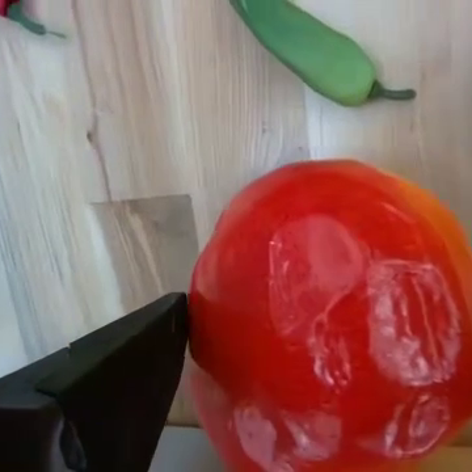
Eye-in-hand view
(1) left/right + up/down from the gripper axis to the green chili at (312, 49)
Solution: 0.6 cm left, 6.5 cm up.
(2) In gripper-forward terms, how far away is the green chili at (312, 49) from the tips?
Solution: 3.4 cm.
